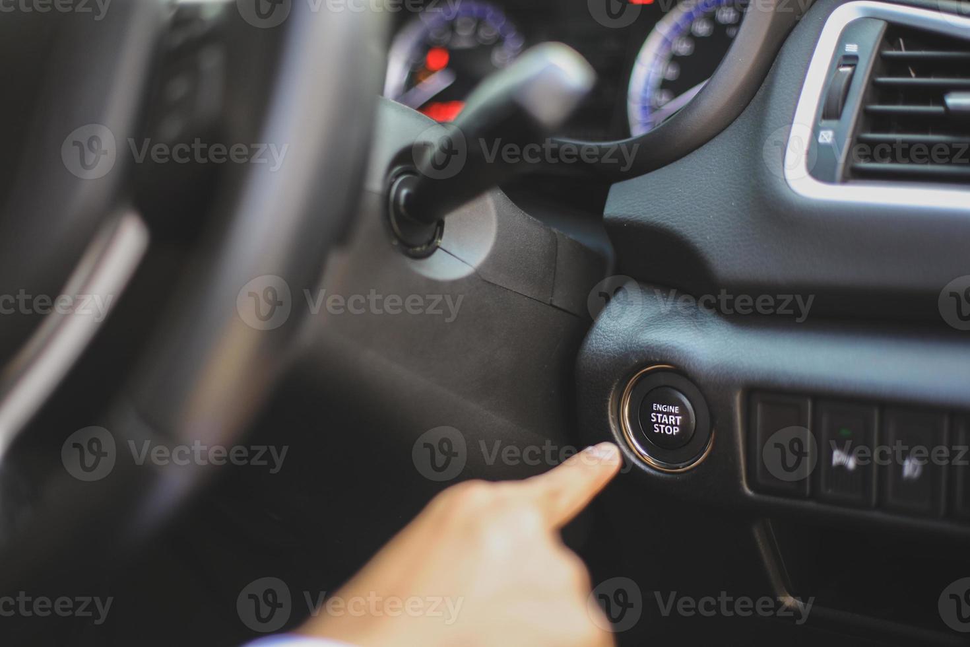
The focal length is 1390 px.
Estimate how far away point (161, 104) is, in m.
0.603
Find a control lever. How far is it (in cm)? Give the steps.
Location: (482, 134)
Edges: (395, 229), (577, 53)
Apparent size = √((577 − 395)² + (229 − 53)²) = 253 px
Actual size ≈ 10.5 cm
Depth = focal length × actual size / apparent size = 1390 × 10.5 / 253 = 57.7 cm
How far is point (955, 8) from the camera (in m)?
0.755
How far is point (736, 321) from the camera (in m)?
0.792
